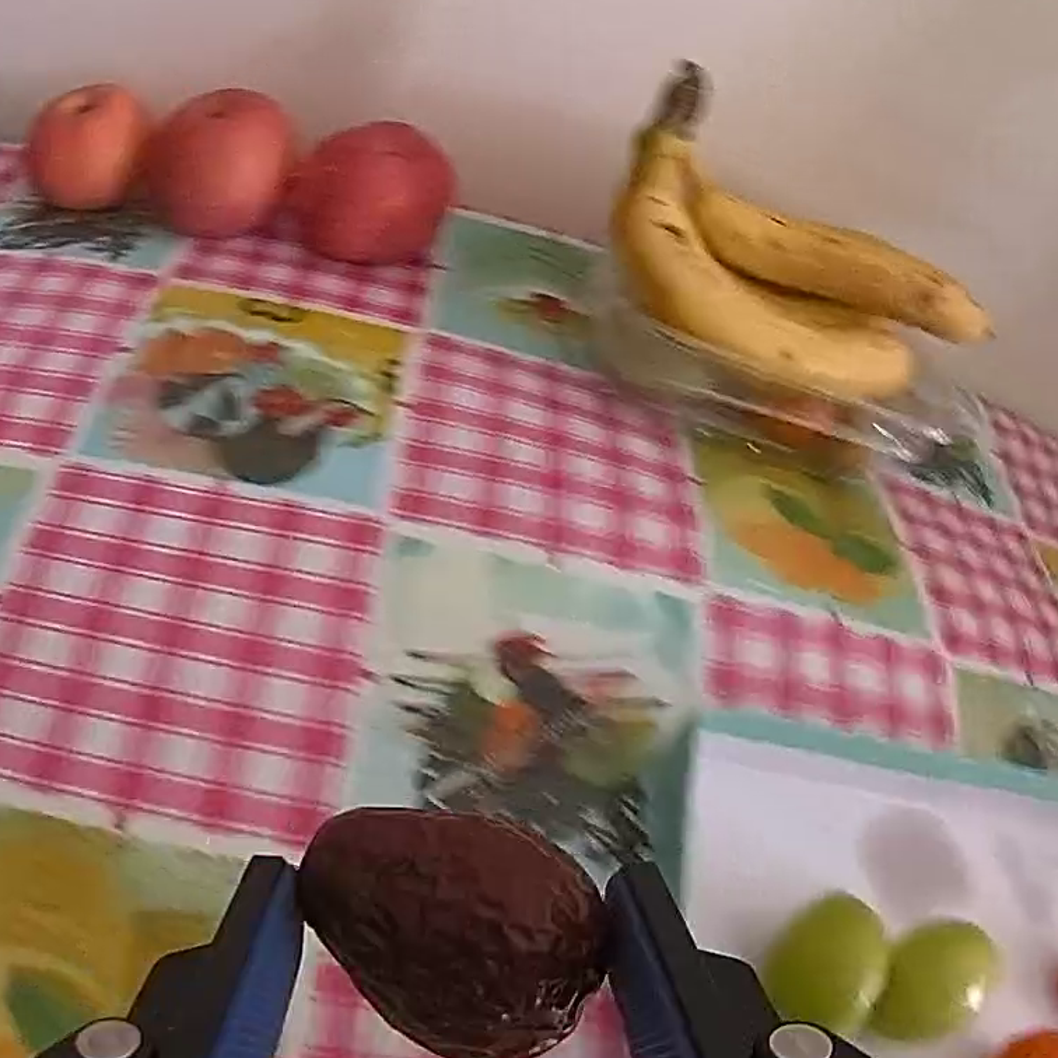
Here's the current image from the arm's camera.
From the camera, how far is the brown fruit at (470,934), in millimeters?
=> I'd say 102mm.
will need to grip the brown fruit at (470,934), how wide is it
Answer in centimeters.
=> Looks like 4.2cm.
